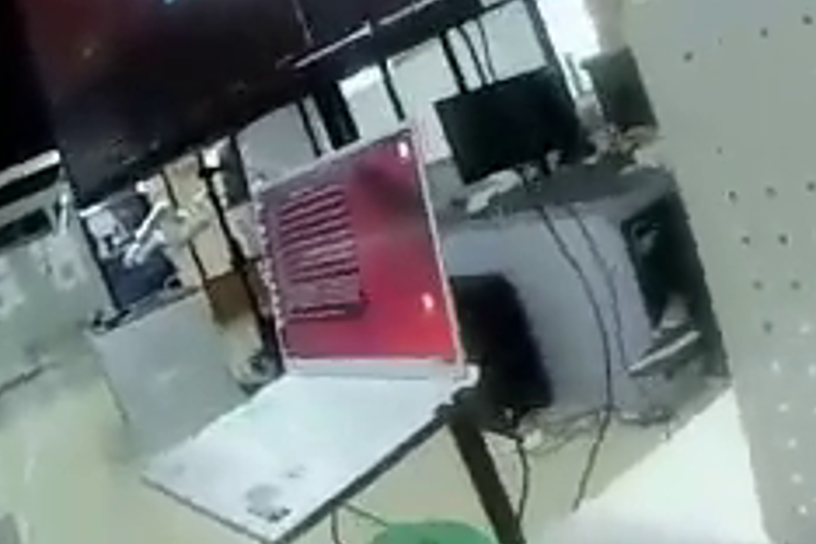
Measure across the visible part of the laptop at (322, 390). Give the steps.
Real size ≈ 37.1 cm
Edges: (261, 538), (421, 151)
Size in pixels = √((421 - 261)² + (538 - 151)²) = 419 px
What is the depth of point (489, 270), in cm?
279.7
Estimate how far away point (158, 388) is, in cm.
395.4
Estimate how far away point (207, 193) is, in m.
4.153
